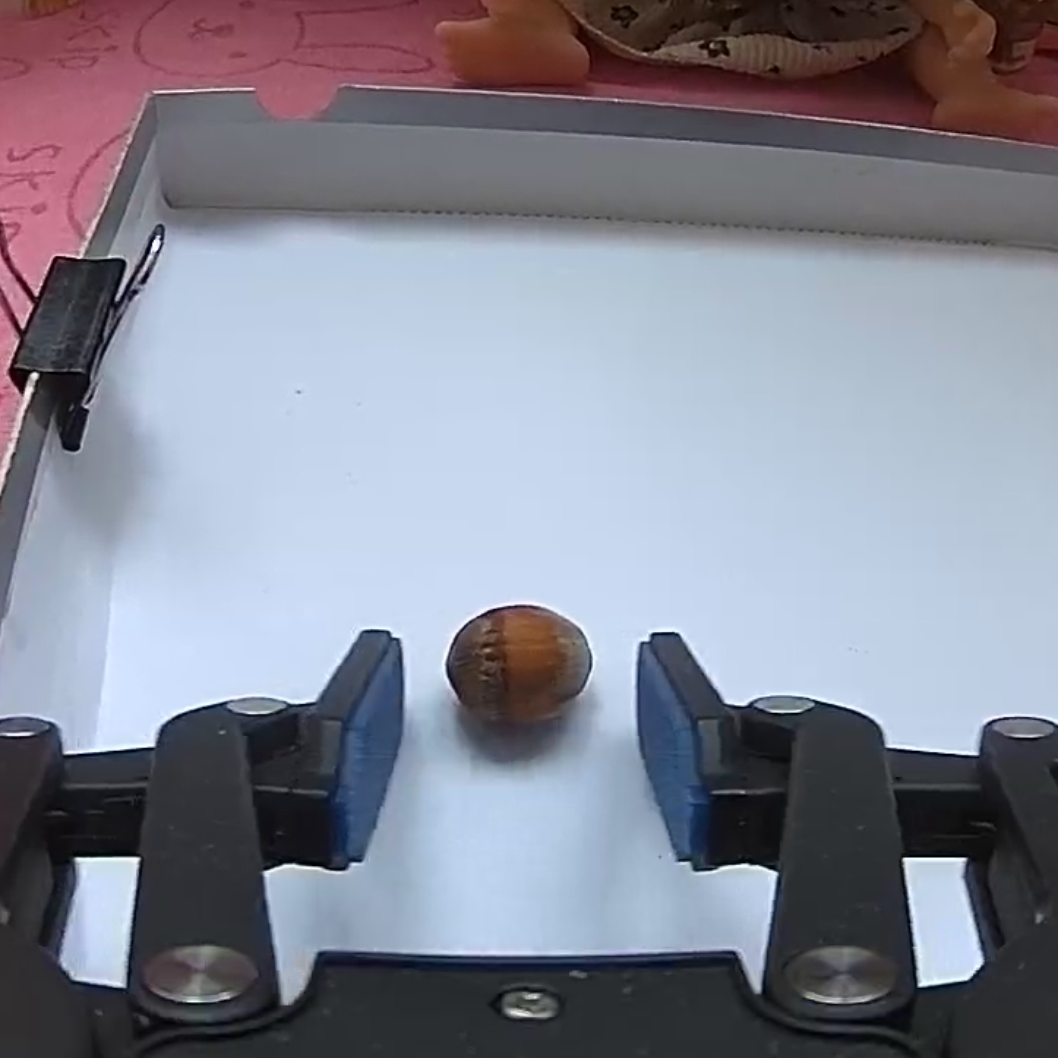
> With the camera turned upside down around its lens axis, which side of the brown nut at (518, 663) would the black binder clip at (73, 328) be on, right or left?
right
> Were the brown nut at (518, 663) swapped with the black binder clip at (73, 328), would the brown nut at (518, 663) move toward the left side of the frame?
yes
> Zoomed in at the bottom of this image and scrolling up, which of the black binder clip at (73, 328) or the brown nut at (518, 663) comes into view first?
the brown nut
